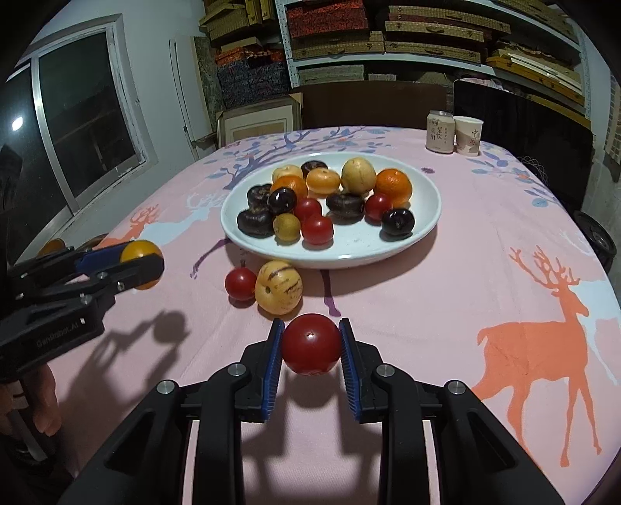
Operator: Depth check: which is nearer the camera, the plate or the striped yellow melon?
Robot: For the plate versus the striped yellow melon, closer to the camera is the striped yellow melon.
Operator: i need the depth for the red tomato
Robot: In this image, the depth of the red tomato is roughly 192 mm.
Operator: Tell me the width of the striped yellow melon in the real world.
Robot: The real width of the striped yellow melon is roughly 38 mm.
